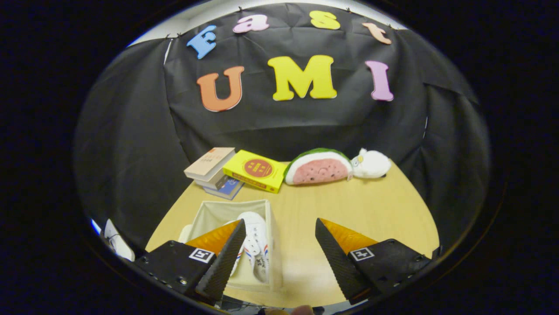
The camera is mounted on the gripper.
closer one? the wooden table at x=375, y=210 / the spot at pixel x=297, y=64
The wooden table at x=375, y=210

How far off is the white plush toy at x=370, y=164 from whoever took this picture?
53.7 cm

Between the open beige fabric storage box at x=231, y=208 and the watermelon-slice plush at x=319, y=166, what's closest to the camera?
The open beige fabric storage box

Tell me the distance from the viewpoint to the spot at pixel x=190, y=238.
20.5 cm

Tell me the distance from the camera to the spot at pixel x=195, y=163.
63.8 cm

